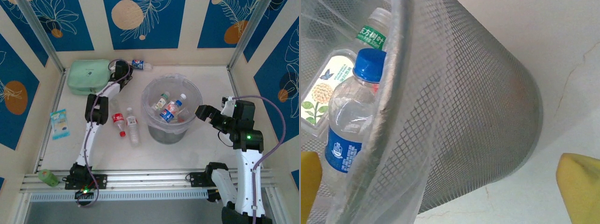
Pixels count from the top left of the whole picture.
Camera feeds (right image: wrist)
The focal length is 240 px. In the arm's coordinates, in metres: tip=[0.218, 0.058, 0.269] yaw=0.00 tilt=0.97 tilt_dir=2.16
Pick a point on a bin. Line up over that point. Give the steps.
Bin: at (485, 103)
Where the gripper would land: (571, 154)
Error right in the image ~ -0.020 m
Error up in the image ~ 0.039 m
Image right, in the arm's axes = (cos(yaw), sin(yaw)) = (cos(0.00), sin(0.00)) = (1.000, 0.000)
Image up, in the arm's axes = (-sin(yaw), cos(yaw)) = (0.000, 1.000)
Move = error right * image right + error up * image up = -0.020 * (1.000, 0.000) + 0.039 * (0.000, 1.000) = (-0.020, 0.039) m
Target = tip + move = (0.218, 0.058) + (-0.020, 0.039) = (0.198, 0.097) m
Distance to move = sqrt((-0.020)**2 + 0.039**2) = 0.044 m
Lined up before moving (within 0.02 m)? 0.044 >= 0.02, so no
